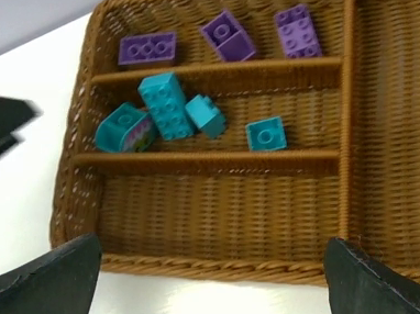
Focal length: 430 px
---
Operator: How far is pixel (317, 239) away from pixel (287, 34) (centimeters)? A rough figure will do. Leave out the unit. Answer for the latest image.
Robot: 20
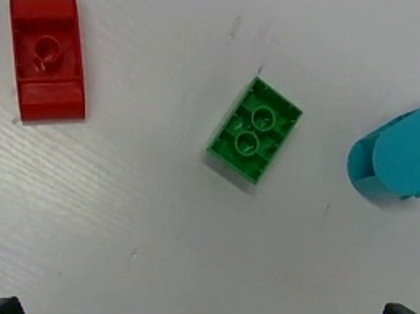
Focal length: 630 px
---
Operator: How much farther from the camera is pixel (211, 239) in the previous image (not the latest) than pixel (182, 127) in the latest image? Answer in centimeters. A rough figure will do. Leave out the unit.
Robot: 7
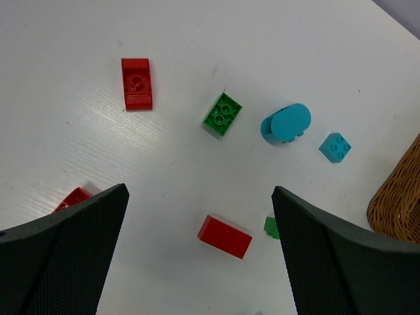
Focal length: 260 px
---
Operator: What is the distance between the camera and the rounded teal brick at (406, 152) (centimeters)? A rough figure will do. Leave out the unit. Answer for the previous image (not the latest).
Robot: 33
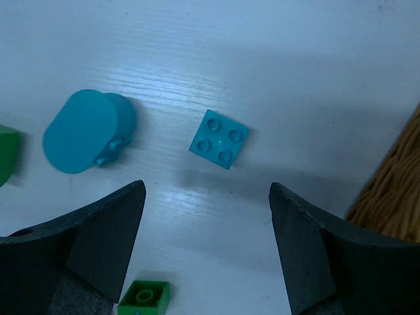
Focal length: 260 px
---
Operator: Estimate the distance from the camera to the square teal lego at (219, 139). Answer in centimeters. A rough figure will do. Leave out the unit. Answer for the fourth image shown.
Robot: 17
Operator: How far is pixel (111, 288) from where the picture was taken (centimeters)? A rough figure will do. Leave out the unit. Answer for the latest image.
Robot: 10
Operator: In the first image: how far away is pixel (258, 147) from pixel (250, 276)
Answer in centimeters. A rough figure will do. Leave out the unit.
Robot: 13
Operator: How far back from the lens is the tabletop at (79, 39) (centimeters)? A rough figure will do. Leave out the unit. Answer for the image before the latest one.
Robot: 30
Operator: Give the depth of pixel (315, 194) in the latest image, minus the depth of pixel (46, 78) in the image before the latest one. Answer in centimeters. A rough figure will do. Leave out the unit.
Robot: -10
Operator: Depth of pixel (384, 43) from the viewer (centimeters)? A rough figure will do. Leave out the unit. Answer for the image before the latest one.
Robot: 41
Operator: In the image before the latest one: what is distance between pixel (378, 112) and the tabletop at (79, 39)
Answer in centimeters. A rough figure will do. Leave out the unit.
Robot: 44
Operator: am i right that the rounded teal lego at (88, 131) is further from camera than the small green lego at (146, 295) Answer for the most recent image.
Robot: no
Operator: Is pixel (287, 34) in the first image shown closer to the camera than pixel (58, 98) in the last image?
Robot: no
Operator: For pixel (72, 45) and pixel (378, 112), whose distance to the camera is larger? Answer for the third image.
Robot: pixel (378, 112)
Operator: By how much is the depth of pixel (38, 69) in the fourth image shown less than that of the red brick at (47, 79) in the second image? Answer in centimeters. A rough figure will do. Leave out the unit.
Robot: 12
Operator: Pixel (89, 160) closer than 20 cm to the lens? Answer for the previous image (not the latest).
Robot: no
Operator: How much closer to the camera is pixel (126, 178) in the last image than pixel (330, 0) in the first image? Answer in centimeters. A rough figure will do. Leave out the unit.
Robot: 23
